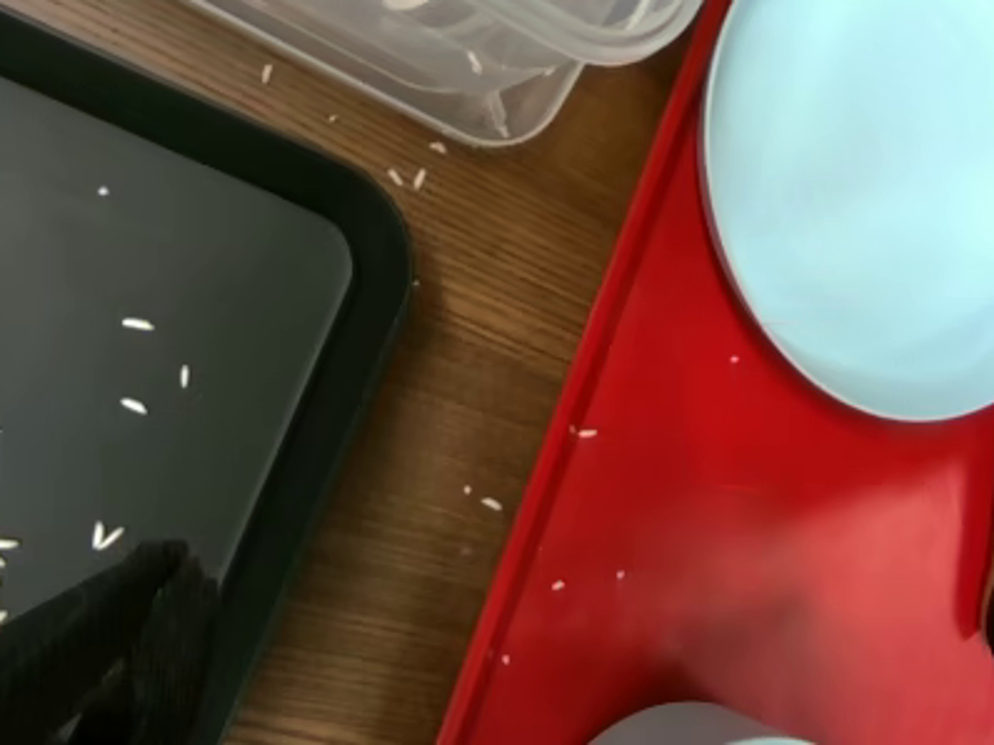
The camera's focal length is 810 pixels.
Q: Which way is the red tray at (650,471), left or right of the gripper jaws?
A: Right
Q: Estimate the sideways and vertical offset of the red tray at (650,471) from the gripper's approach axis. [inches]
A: 1 in right; 4 in down
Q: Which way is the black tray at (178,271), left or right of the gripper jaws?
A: Left
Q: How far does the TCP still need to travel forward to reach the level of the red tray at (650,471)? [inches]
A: Around 6 in
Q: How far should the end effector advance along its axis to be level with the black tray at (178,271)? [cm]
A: Around 12 cm
